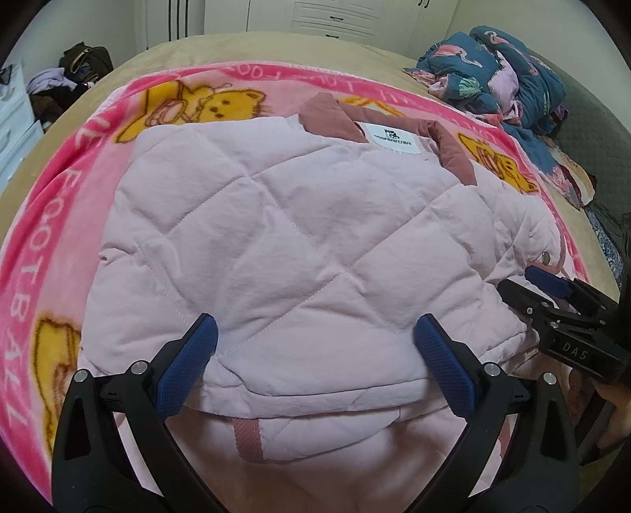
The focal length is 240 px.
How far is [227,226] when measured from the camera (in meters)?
0.11

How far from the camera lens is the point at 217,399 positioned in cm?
8.3

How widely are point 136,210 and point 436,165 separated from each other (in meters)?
0.21

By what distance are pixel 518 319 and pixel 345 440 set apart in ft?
0.48

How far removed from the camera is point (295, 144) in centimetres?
14.7

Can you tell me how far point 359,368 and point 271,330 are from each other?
1.62 inches

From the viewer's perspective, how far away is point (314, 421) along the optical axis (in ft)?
0.28

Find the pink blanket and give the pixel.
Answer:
[43,220]

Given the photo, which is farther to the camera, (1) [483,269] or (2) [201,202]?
(1) [483,269]

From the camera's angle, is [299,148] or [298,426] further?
[299,148]

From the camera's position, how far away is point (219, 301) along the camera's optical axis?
0.10 meters

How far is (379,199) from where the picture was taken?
0.13 m

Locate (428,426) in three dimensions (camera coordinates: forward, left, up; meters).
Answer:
(0.106, -0.068, -0.105)

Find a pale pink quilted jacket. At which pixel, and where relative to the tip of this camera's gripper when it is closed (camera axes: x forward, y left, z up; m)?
(300,244), offset (-0.016, 0.007, 0.038)

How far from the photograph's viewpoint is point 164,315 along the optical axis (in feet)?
0.30

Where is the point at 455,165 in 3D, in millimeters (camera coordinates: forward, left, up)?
(253, -175, 107)

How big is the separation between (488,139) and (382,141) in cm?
46.9

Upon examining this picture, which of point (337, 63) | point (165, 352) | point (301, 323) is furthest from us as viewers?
point (337, 63)

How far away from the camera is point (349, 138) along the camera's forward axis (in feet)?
0.72
